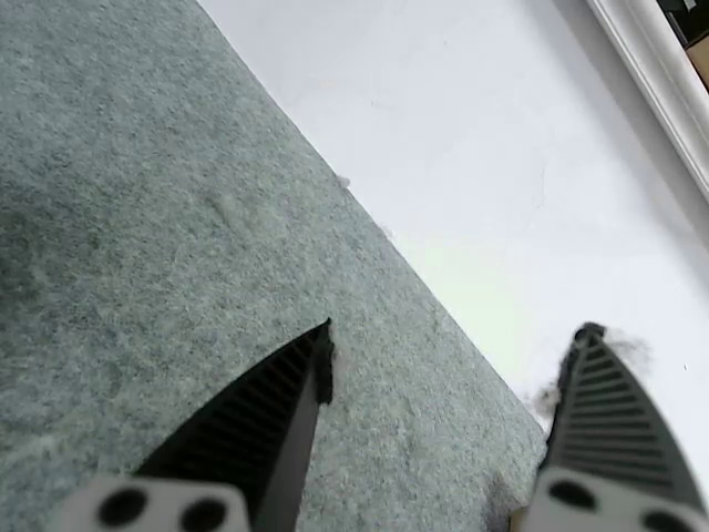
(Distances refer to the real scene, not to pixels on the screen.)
The distance of the spot at pixel (289, 223) from the spot at pixel (667, 183) is about thirty centimetres.
For the spot at pixel (289, 223) versus the spot at pixel (569, 213), the deeper object is the spot at pixel (569, 213).
The camera sees the spot at pixel (54, 446) at a depth of seventeen centimetres.
As the crow flies, the spot at pixel (411, 50) to the spot at pixel (569, 213) is nineteen centimetres.
The distance separating the spot at pixel (701, 115) and the spot at pixel (656, 191) is roughly eight centimetres.
